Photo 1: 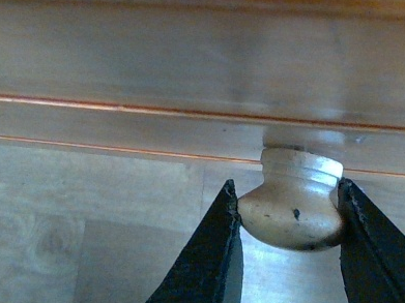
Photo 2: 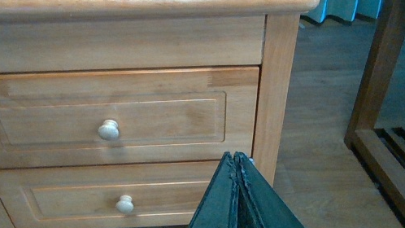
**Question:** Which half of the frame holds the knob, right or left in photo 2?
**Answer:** left

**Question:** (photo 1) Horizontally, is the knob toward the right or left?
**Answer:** right

